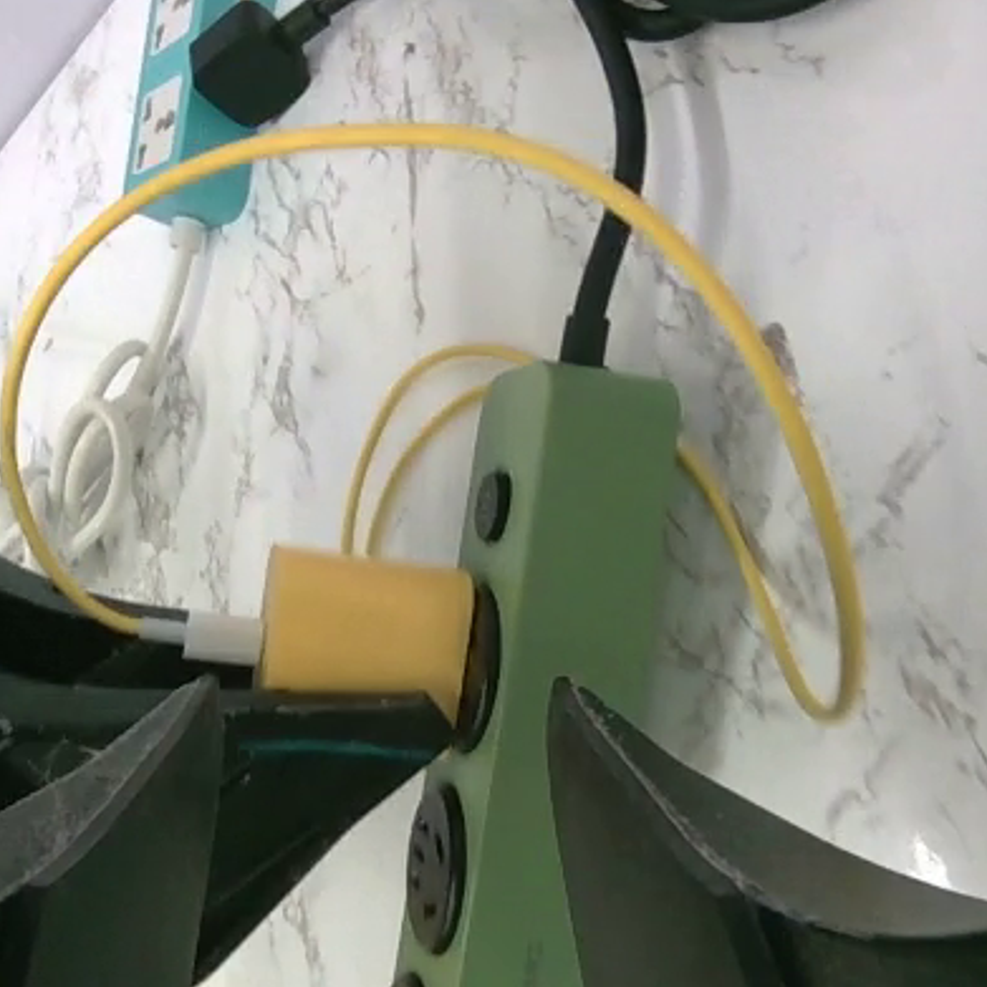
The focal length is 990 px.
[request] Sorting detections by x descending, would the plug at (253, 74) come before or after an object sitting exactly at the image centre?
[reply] after
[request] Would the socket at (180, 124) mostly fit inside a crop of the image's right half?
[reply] no
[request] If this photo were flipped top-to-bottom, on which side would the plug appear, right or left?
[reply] left
